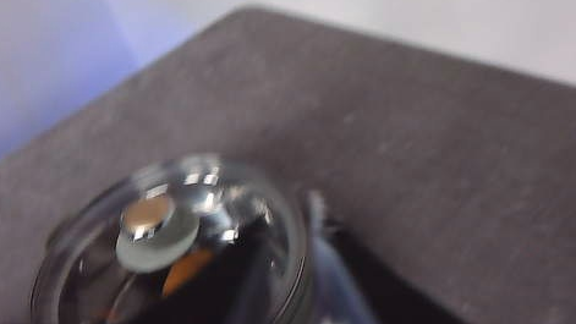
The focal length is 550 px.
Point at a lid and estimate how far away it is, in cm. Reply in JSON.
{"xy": [158, 226], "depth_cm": 43.5}
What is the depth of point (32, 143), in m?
0.873
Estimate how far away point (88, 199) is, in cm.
74.7
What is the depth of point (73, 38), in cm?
136.5
